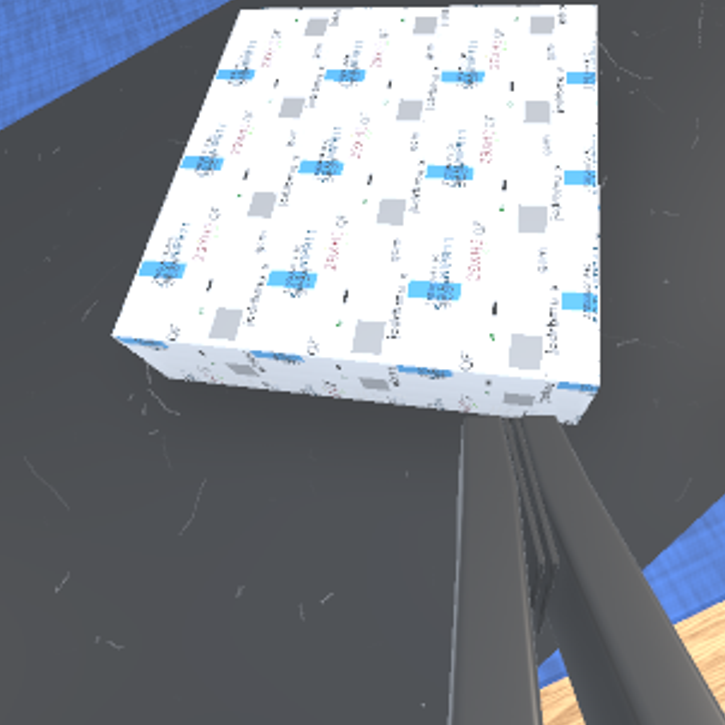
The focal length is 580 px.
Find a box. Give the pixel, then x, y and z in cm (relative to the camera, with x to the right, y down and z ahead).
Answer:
(387, 212), at (1.0, -5.9, 21.5)

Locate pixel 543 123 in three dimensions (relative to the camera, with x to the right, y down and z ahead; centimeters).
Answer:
(7.3, -9.7, 21.8)

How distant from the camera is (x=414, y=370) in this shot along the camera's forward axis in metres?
0.196

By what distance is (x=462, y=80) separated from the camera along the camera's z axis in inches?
9.17

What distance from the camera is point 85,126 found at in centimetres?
32.8

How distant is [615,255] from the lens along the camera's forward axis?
244 millimetres

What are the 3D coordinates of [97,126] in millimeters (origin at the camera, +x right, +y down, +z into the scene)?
(-152, -139, 327)

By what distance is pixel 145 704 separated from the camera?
0.707 feet

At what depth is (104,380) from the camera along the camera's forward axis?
0.264m

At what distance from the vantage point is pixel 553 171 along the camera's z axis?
209mm

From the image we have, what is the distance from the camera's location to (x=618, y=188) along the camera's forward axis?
0.255 m
